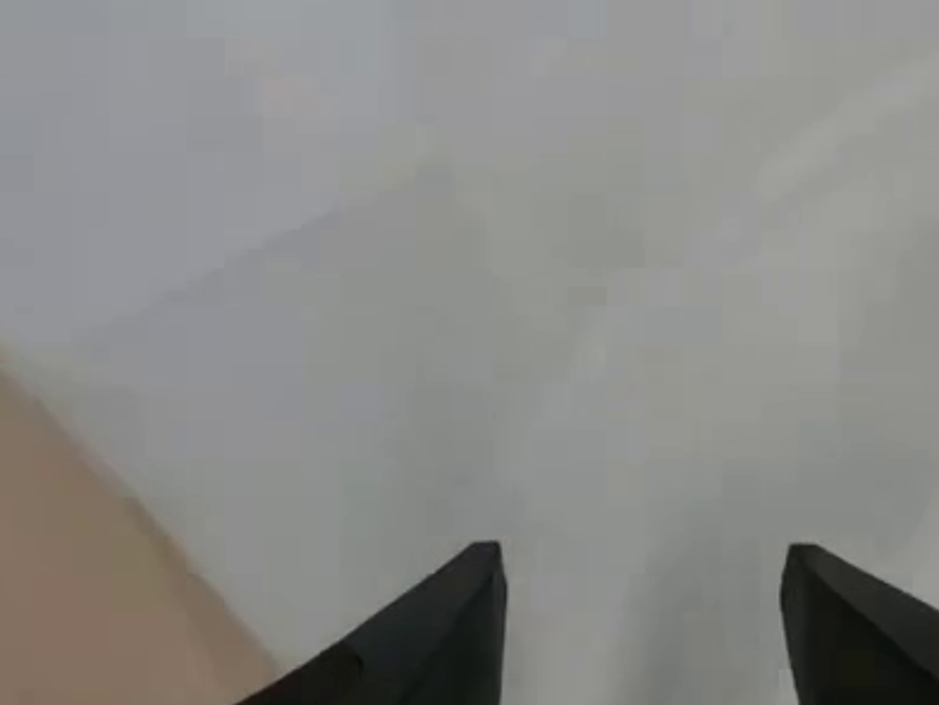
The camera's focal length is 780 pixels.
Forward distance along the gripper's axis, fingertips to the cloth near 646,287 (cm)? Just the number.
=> 7.8
